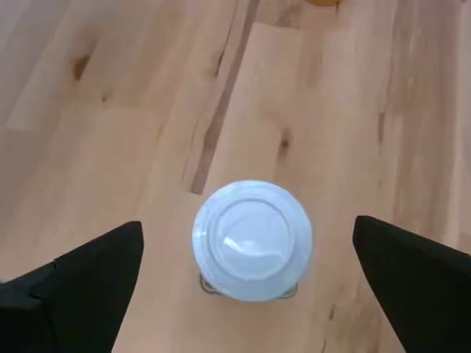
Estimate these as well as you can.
How far past the fingertips, in the pointing direction, is the white-lidded sesame jar seen at <252, 238>?
Answer:
0.6 cm.
How far does the white-lidded sesame jar seen at <252, 238> sit to either side of the jaws?
Answer:
Right by 0.2 cm.
Where does the white-lidded sesame jar seen at <252, 238> lie vertically with respect to the gripper's line of approach, according to the wrist camera?
Answer:
Down by 0.5 cm.
